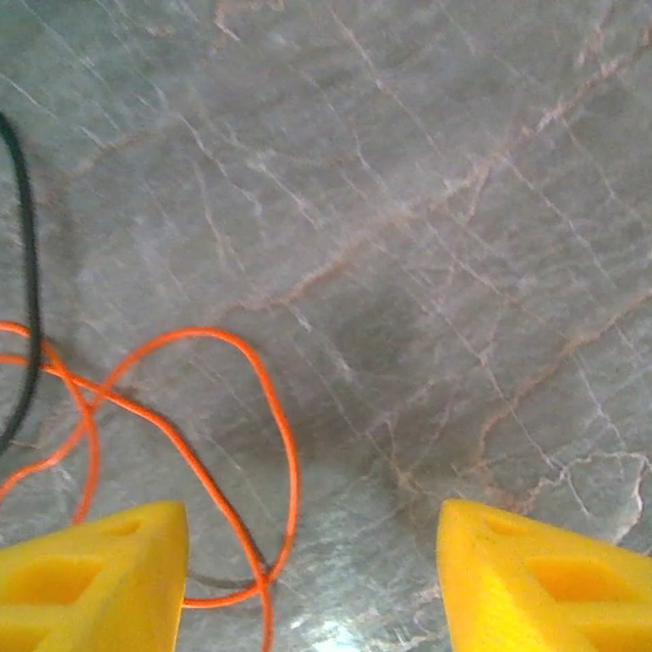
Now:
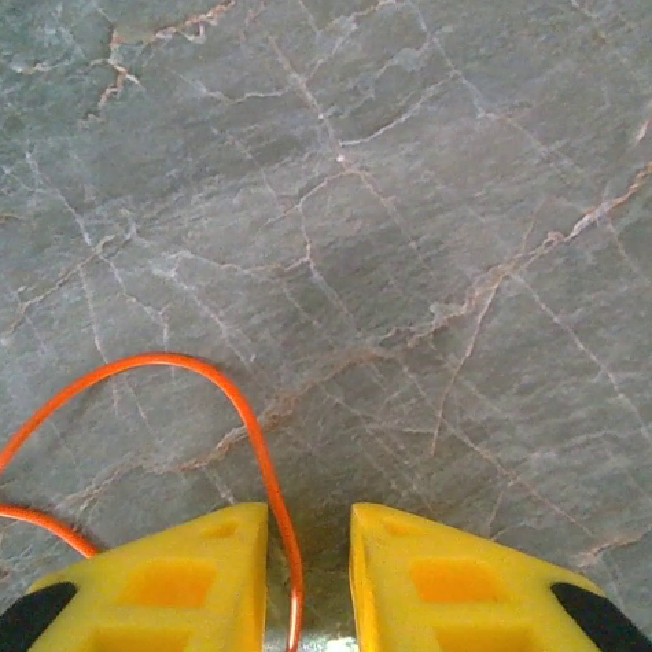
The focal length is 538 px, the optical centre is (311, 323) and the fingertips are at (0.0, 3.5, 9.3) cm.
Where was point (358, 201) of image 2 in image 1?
[391, 110]
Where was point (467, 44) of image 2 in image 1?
[461, 5]
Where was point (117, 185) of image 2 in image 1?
[221, 106]
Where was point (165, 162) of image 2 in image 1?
[256, 90]
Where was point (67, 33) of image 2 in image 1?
[187, 6]
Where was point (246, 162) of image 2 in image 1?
[313, 88]
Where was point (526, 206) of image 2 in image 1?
[507, 109]
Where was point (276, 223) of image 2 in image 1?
[336, 129]
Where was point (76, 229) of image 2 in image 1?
[192, 138]
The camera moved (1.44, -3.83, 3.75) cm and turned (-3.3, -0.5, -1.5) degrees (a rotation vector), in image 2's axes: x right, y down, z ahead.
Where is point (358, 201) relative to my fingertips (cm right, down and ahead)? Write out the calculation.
Match in image 1: (391, 110)
Lens distortion: small
Without the rotation = (391, 110) rotated by (3.3, 0.5, 1.5) degrees = (404, 75)
Disparity in y = 75 - 201 = -126 px
Pixels from centre = 75 - 323 = -248 px
Depth = (focal length * move down - pixels from centre * move ahead) / disparity = (538 * (-3.83) - (-248) * 3.75) / (-126) = (-2060.54 - (-930)) / (-126) = -1130.54 / (-126) = 9.0 cm
Right of the camera = (x - centre x) * depth / focal length = (358 - 311) * 9.0 / 538 = 0.8 cm
Down from the camera = (y - centre y) * depth / focal length = (201 - 323) * 9.0 / 538 = -2.0 cm
From the fingertips = (right, down, depth) - fingertips = (0.8, -2.0, 9.0) - (0.0, 3.5, 9.3) = (0.8, -5.5, -0.3) cm
Between the fingers? no
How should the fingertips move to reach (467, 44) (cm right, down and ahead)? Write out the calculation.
Match in image 1: (461, 5)
Lens distortion: small
Without the rotation = (461, 5) rotated by (3.3, 0.5, 1.5) degrees = (481, -35)
Disparity in y = -35 - 44 = -79 px
Pixels from centre = -35 - 323 = -358 px
Depth = (focal length * move down - pixels from centre * move ahead) / disparity = (538 * (-3.83) - (-358) * 3.75) / (-79) = (-2060.54 - (-1342.5)) / (-79) = -718.04 / (-79) = 9.1 cm
Right of the camera = (x - centre x) * depth / focal length = (467 - 311) * 9.1 / 538 = 2.6 cm
Down from the camera = (y - centre y) * depth / focal length = (44 - 323) * 9.1 / 538 = -4.7 cm
From the fingertips = (right, down, depth) - fingertips = (2.6, -4.7, 9.1) - (0.0, 3.5, 9.3) = (2.6, -8.2, -0.2) cm
Between the fingers? no
